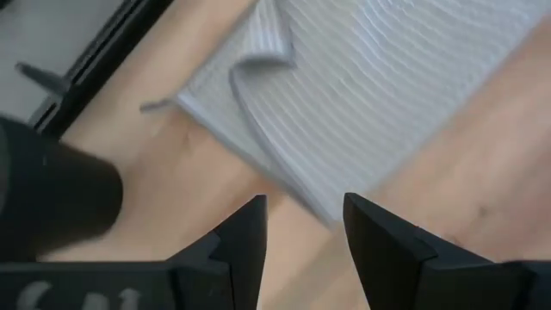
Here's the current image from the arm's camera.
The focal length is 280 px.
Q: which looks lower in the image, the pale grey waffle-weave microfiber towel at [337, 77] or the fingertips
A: The fingertips
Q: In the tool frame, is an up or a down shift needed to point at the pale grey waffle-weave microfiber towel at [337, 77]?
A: Up
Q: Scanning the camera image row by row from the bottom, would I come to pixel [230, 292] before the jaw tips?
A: Yep
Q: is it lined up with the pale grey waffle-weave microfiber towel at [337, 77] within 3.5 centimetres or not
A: Nope
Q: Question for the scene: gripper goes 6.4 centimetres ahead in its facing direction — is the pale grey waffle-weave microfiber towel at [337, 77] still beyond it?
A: Yep
